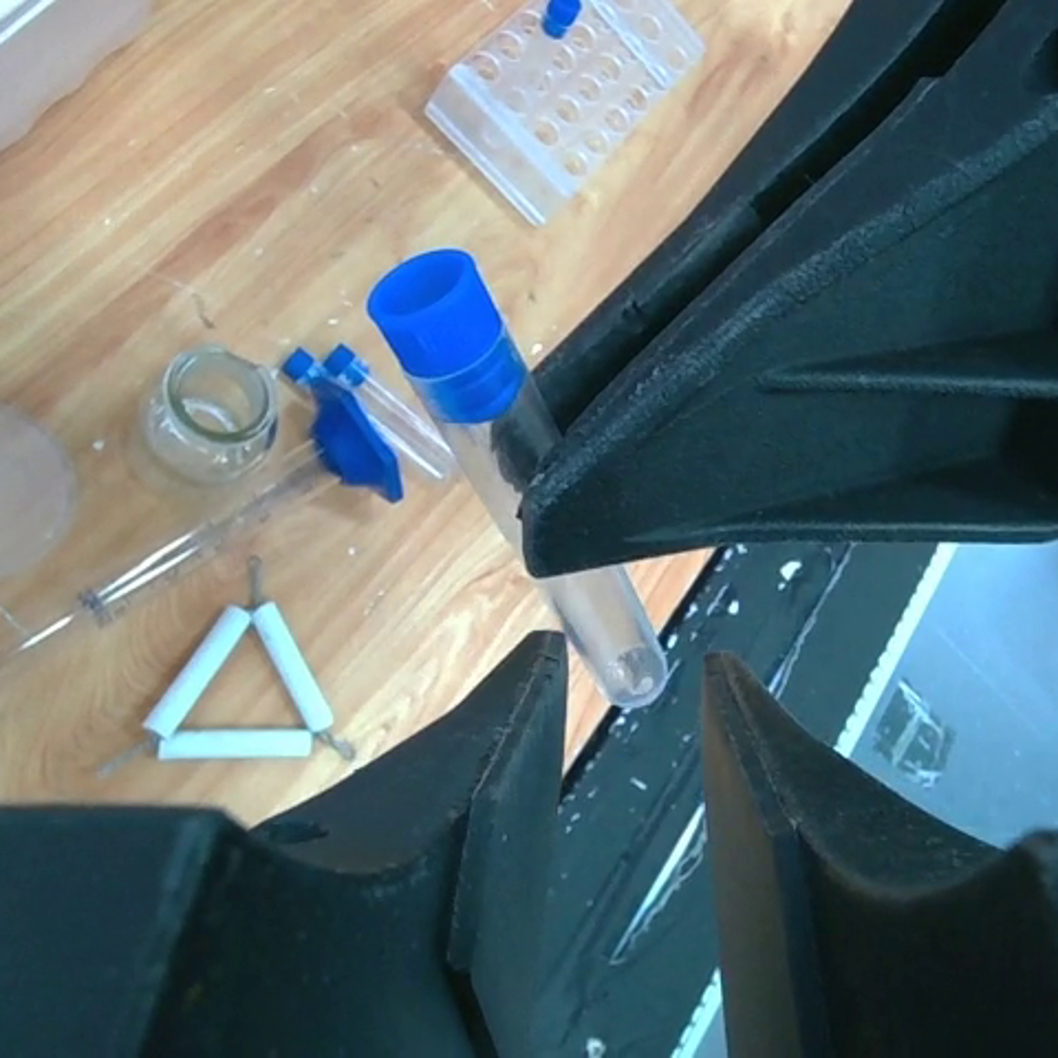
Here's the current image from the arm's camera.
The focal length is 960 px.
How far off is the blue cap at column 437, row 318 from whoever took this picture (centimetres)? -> about 10 centimetres
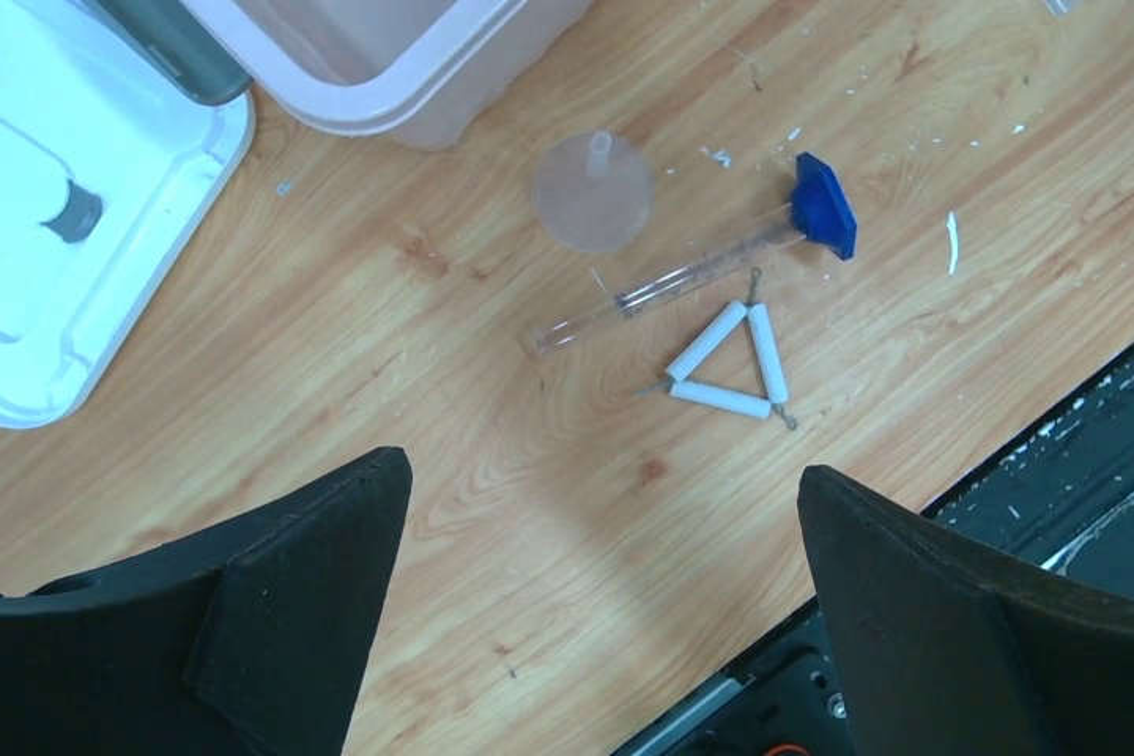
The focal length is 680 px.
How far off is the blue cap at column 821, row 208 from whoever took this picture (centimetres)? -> about 33 centimetres
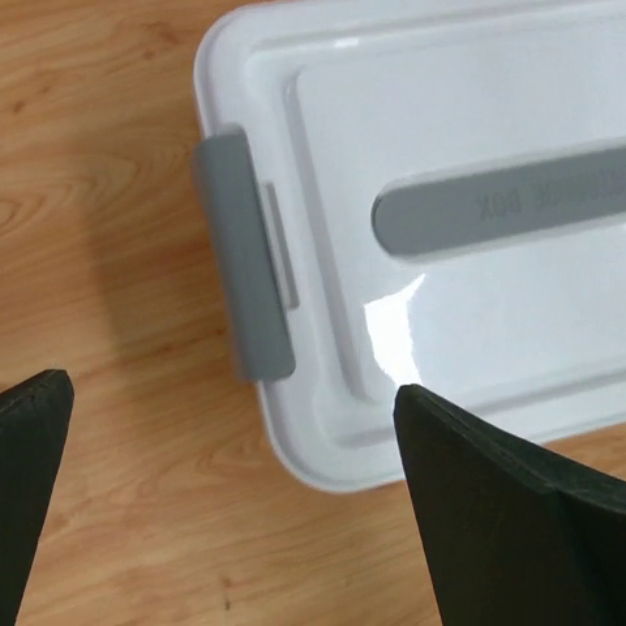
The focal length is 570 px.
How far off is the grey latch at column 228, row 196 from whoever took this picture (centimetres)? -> about 23 centimetres
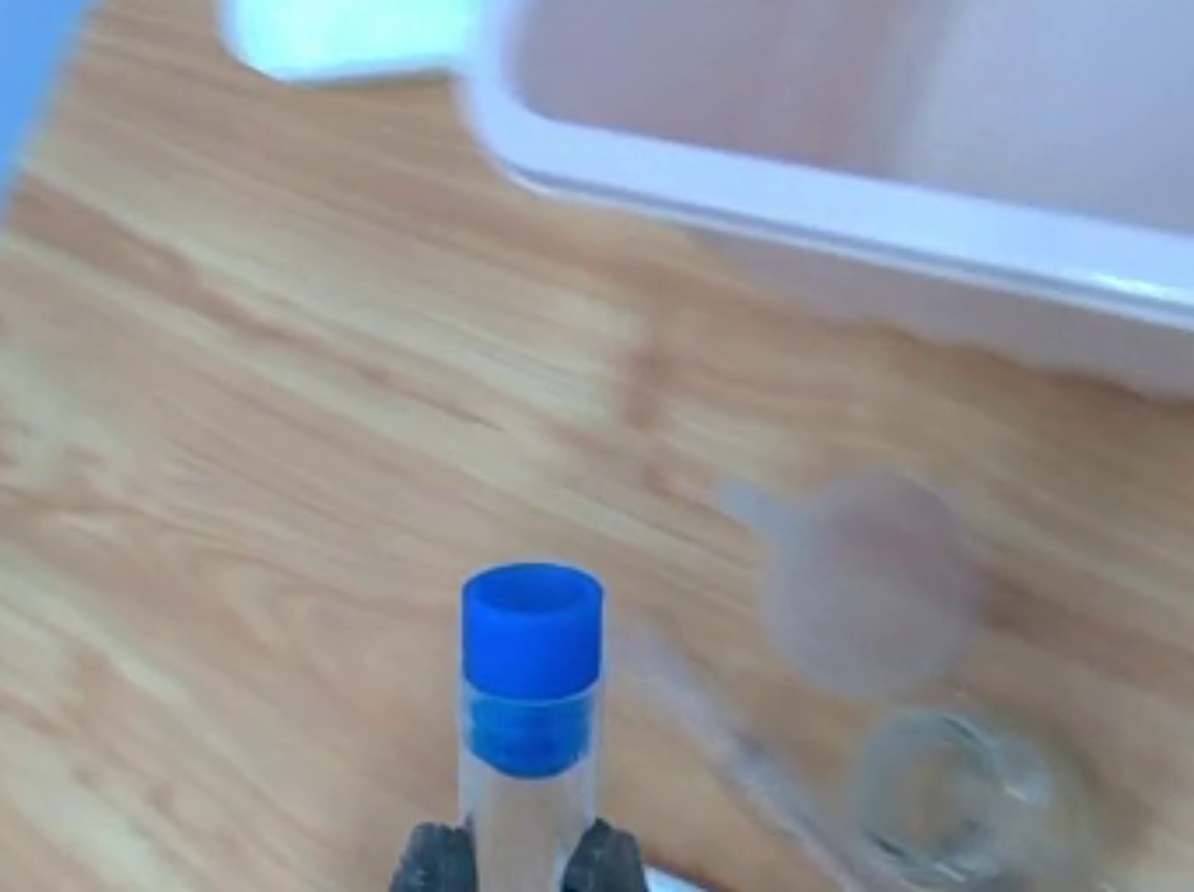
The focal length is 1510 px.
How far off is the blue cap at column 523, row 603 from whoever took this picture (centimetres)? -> about 13 centimetres
